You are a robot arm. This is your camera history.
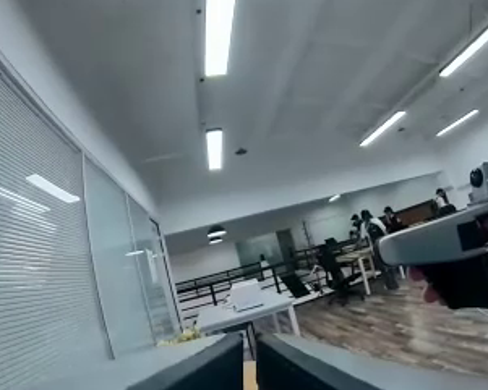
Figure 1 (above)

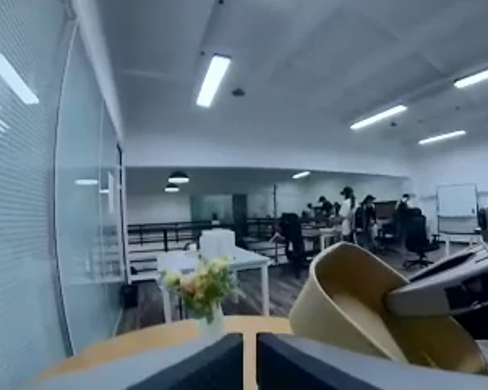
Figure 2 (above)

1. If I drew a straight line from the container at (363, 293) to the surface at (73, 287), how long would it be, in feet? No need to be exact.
5 ft
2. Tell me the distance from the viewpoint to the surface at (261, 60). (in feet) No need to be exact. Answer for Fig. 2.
12 ft
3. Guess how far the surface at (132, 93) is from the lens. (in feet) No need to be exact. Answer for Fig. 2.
13 ft
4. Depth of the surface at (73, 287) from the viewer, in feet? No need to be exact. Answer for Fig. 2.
4 ft
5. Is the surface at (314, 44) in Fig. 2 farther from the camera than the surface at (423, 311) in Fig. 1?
yes
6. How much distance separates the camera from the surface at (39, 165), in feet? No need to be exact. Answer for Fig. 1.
4 ft
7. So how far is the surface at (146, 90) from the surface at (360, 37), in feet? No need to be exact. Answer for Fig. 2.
12 ft
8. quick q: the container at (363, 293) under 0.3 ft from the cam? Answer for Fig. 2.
no
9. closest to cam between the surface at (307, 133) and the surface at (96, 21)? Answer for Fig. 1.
the surface at (96, 21)
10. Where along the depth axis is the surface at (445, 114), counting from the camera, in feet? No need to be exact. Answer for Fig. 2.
16 ft
